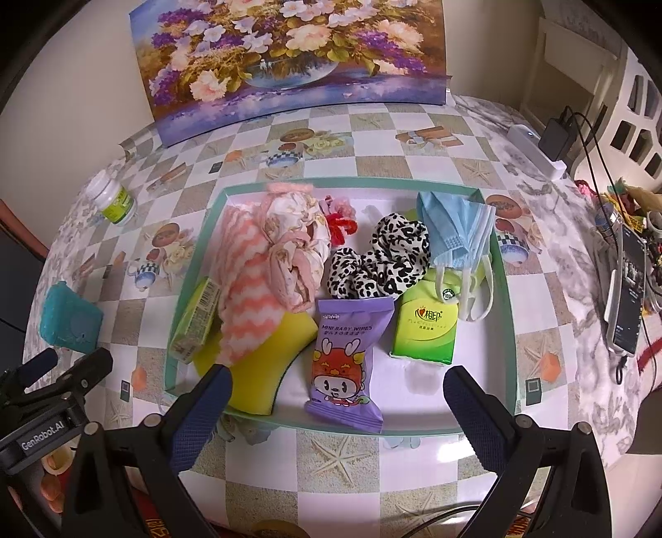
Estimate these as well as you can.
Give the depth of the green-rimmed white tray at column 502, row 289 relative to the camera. 7.4 inches
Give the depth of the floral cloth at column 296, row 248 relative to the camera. 6.7 inches
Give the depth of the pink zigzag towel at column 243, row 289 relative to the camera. 6.8 inches
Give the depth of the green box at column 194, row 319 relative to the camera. 6.7 inches
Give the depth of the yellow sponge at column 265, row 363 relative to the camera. 6.8 inches
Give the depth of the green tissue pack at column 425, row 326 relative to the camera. 7.0 inches
